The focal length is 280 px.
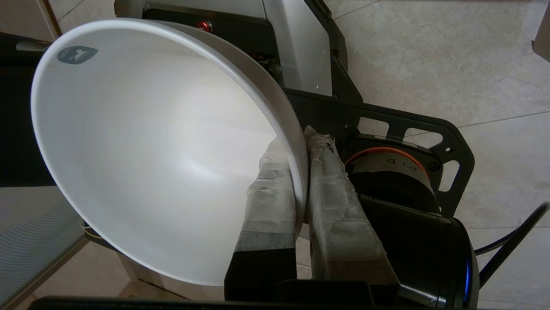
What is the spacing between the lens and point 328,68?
472 mm

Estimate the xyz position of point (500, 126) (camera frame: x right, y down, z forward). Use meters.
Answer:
(0.508, -0.070, 0.623)

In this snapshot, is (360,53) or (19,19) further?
(19,19)

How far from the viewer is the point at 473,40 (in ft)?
1.824

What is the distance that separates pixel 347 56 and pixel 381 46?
0.259 ft

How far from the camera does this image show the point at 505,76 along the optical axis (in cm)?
56.9

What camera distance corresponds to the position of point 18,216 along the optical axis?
1.080m

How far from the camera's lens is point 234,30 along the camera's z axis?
47.5 cm

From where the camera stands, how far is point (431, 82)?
625mm

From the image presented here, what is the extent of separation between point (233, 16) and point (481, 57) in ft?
1.673

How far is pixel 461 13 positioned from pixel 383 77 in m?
0.188

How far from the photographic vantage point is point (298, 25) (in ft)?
1.429

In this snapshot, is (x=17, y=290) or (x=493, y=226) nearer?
(x=493, y=226)

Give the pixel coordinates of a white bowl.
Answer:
(142,141)

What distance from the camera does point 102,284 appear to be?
90.03 inches

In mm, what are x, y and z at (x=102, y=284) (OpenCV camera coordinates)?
(-1473, 1066, 2296)

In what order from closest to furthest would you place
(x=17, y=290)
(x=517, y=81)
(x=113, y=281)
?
(x=517, y=81) → (x=17, y=290) → (x=113, y=281)

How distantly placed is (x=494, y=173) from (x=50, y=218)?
1648 mm

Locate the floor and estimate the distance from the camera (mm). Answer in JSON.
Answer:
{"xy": [451, 56], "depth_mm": 585}
